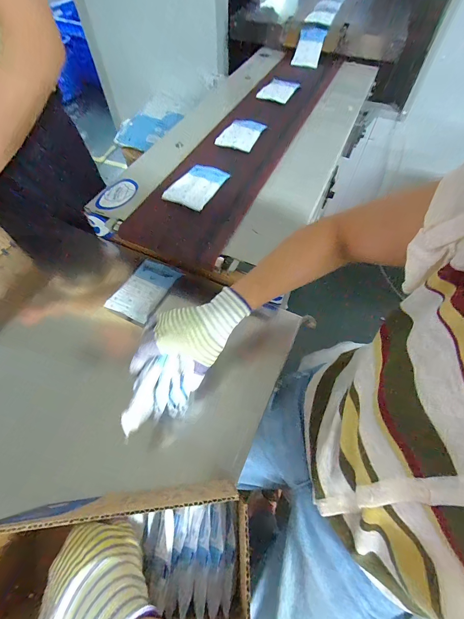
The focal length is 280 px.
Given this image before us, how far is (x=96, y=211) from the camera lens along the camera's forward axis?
0.56 meters

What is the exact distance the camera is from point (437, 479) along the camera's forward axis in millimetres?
237

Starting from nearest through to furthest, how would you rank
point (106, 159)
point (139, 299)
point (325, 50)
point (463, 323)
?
point (463, 323) < point (139, 299) < point (325, 50) < point (106, 159)

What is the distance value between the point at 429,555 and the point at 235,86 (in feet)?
4.84

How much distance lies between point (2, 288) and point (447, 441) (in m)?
0.78

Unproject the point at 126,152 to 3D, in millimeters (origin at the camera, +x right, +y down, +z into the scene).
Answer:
(-427, -636, 1141)

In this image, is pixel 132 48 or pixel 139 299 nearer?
pixel 139 299

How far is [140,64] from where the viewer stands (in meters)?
1.26

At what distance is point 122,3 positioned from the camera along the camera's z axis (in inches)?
42.79

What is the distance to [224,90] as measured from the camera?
1195 mm

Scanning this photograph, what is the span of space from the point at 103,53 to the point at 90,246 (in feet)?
3.61

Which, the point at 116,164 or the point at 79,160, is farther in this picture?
the point at 116,164

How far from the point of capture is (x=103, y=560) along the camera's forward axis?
0.21m

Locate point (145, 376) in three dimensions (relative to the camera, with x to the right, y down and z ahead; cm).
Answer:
(-10.9, 8.4, 35.3)

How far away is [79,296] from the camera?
0.74 meters

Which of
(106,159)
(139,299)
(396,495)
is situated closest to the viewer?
(396,495)

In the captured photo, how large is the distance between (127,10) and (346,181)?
111.1cm

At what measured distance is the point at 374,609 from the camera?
38.5 cm

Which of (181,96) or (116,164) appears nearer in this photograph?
(181,96)

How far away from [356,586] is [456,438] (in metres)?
0.33

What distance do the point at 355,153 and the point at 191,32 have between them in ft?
2.61

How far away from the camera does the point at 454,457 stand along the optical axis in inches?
8.68

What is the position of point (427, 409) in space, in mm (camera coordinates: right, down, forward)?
(168, 85, 241)
